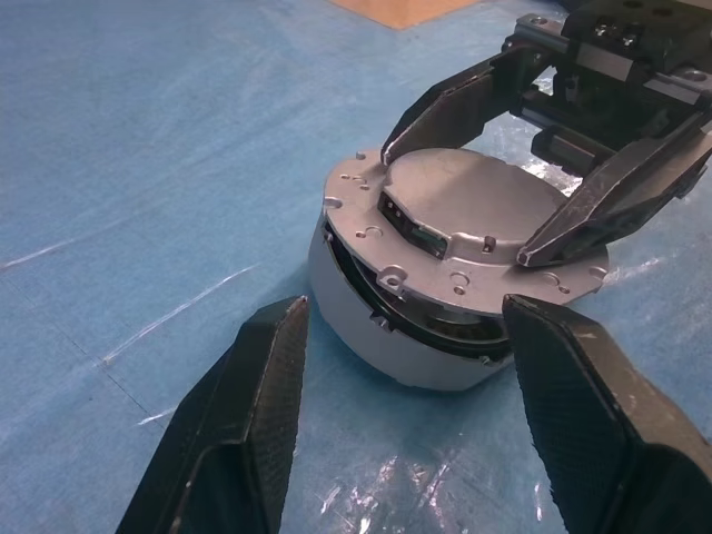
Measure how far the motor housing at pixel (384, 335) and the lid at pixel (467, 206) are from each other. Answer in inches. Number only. 1.9
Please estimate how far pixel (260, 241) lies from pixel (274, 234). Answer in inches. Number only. 0.3
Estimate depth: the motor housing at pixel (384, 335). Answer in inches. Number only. 5.3
